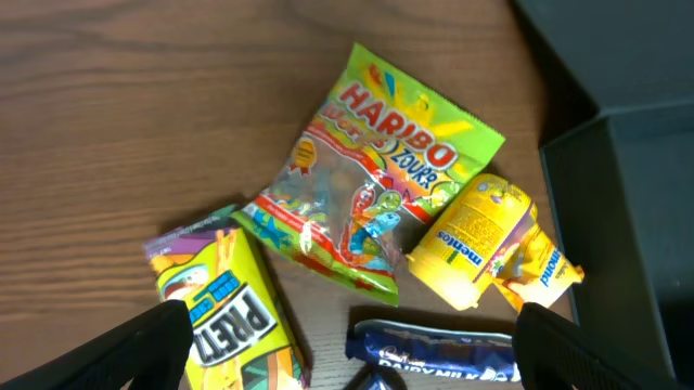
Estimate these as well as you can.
Figure out whether the point at column 90, row 30 or the point at column 330, row 271 is nearer the camera. The point at column 330, row 271
Figure out whether the point at column 601, row 139 or the point at column 382, row 312 is nearer the camera. The point at column 601, row 139
Figure out whether the point at column 115, row 210 or the point at column 461, row 264 is nearer the camera. The point at column 461, row 264
